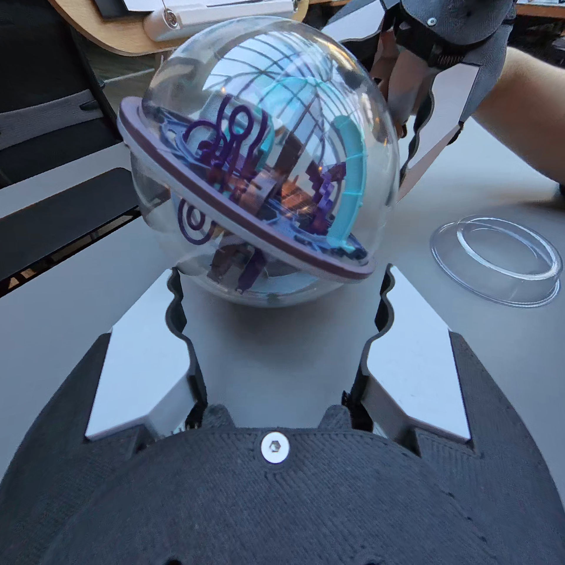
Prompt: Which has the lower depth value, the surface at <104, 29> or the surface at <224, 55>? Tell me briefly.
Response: the surface at <224, 55>

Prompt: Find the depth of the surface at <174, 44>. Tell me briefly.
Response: It's about 22.8 cm away.

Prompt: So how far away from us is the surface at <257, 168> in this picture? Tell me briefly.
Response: Its depth is about 9.3 cm.

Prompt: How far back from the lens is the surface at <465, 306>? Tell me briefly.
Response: 20.3 cm or so.

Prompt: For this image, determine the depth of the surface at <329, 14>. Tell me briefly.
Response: Depth: 240.9 cm.

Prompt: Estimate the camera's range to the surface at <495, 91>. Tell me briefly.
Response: Somewhere near 23.2 cm.

